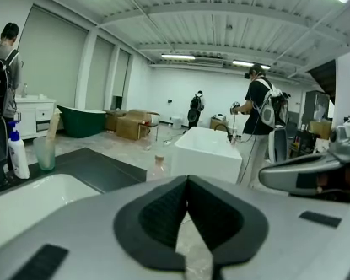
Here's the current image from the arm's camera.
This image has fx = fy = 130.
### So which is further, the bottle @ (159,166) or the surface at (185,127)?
surface at (185,127)

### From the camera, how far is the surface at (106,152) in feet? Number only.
7

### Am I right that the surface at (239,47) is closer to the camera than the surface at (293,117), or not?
Yes

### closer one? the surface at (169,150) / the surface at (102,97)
surface at (169,150)

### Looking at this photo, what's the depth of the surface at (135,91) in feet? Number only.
14

